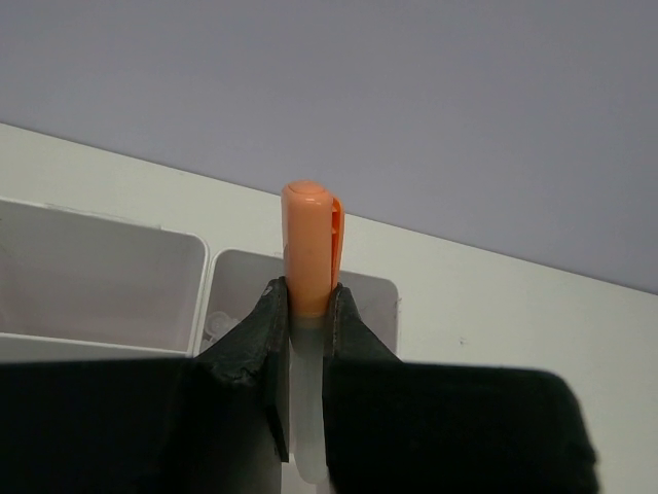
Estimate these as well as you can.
The estimated depth of the orange marker at pixel [309, 247] from the camera is 12.3 cm.
The camera is separated from the point at [161, 190] by 37.7 cm.
Relative to the camera, the box at pixel [103, 277] sits at a depth of 19.1 cm.
The picture puts the point at [300, 127] at a depth of 37.6 cm.
The distance separating the point at [622, 404] and the box at pixel [103, 277] is roughly 49.0 cm.
